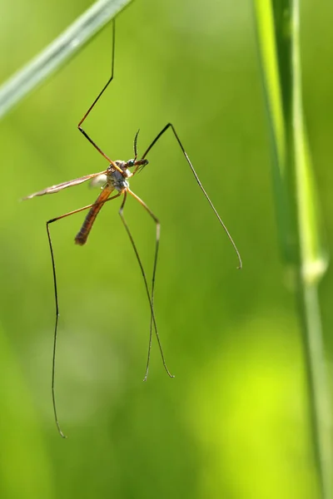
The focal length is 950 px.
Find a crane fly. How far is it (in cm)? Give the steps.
Pixel: (116, 190)
Edges: (63, 436), (113, 20)
Span in pixels = √((113 - 63)² + (436 - 20)²) = 419 px
Real span ≈ 5.3 cm
Distance from the camera = focal length × real span / span in pixels = 950 × 5.3 / 419 = 12.0 cm
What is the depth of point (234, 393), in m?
0.137
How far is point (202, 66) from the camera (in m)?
0.151
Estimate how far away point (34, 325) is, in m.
0.144
